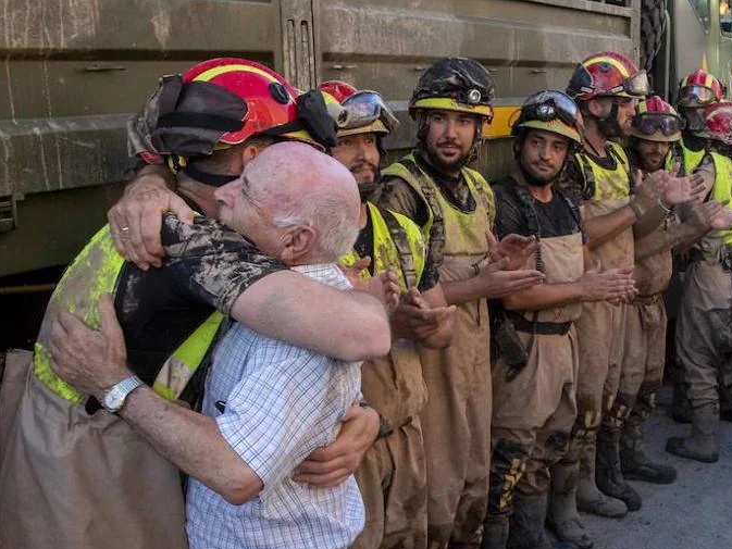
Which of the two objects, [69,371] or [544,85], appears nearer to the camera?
[69,371]

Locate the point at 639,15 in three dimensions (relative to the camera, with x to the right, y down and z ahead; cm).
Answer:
(163, -155, 603)

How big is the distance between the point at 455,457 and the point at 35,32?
76.8 inches

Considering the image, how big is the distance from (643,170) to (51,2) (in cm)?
364

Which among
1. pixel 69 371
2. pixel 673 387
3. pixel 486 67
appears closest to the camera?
pixel 69 371

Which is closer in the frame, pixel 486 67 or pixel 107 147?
pixel 107 147

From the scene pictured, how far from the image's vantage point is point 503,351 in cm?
418

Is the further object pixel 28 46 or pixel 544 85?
pixel 544 85

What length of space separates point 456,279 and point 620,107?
1.69 meters

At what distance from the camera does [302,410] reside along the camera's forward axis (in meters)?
1.95

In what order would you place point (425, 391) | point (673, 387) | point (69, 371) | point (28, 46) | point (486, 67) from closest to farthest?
point (69, 371)
point (28, 46)
point (425, 391)
point (486, 67)
point (673, 387)

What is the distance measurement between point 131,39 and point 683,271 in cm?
408

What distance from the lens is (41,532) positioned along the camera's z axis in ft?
7.55

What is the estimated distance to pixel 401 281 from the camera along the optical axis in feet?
10.7

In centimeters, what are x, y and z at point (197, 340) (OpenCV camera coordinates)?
(-35, 14, 222)

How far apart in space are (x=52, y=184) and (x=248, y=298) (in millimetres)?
968

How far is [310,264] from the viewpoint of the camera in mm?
2052

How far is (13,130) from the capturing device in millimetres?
2582

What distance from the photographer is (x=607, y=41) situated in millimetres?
5679

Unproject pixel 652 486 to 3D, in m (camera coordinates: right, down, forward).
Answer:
(1.55, 1.15, 5.34)

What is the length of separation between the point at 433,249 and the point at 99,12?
53.7 inches

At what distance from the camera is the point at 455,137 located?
3650mm

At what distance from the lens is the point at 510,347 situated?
4159 mm
